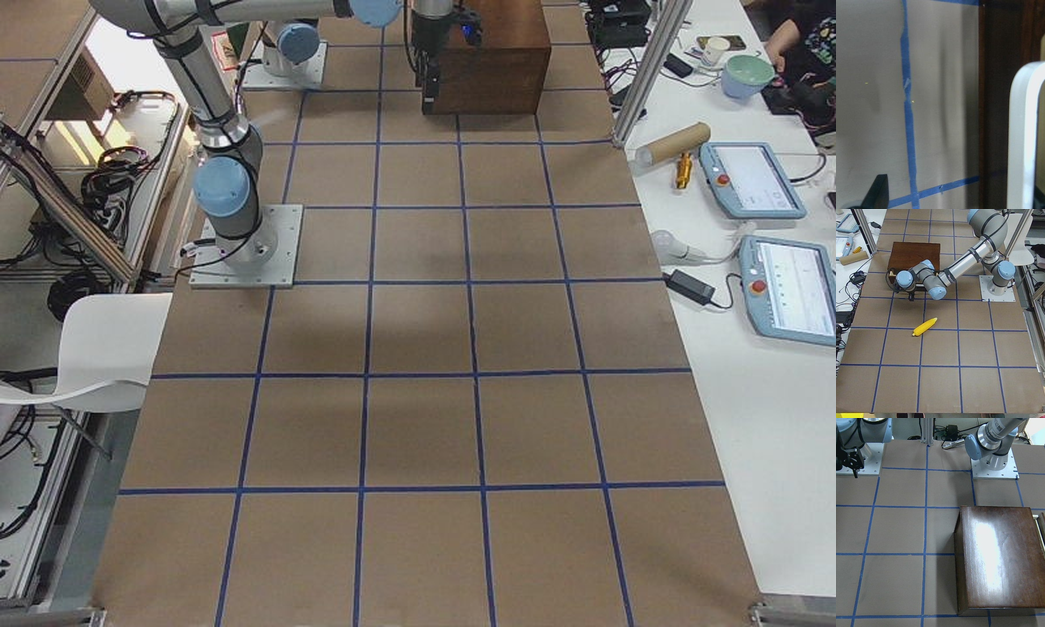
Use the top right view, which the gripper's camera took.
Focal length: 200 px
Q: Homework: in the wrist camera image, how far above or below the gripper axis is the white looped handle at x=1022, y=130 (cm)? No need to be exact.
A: I'd say 4 cm up.
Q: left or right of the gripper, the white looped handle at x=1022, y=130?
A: That's right.
